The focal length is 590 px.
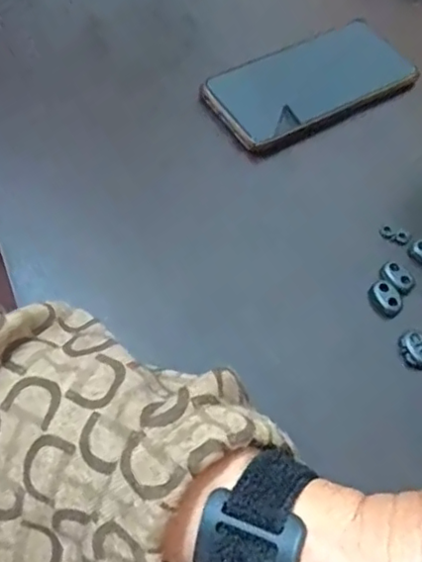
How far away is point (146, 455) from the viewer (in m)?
0.213

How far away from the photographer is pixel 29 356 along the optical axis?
25.5 centimetres

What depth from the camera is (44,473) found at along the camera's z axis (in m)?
0.231

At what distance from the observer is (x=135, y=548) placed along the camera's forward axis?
0.683ft

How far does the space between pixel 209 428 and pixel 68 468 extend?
0.191 ft

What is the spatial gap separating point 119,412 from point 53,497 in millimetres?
39

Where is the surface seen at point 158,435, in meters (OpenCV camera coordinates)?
(-0.020, 0.055, 0.217)

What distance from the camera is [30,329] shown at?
0.269 metres

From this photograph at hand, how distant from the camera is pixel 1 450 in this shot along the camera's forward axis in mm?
239

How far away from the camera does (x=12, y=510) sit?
0.243 meters

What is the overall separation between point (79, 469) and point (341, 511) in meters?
0.096

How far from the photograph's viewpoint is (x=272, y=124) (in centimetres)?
41.5

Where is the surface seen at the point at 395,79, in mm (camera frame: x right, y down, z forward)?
(139, -153, 443)

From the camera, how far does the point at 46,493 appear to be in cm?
23.0

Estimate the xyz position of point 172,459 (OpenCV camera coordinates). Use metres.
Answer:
(-0.014, 0.060, 0.208)
